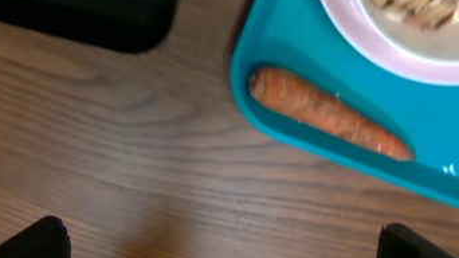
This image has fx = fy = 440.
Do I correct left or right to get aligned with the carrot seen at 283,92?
Right.
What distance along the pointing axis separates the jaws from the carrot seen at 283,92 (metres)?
0.164 m.
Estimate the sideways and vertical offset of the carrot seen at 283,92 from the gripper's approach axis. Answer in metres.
Right 0.036 m, then down 0.047 m.
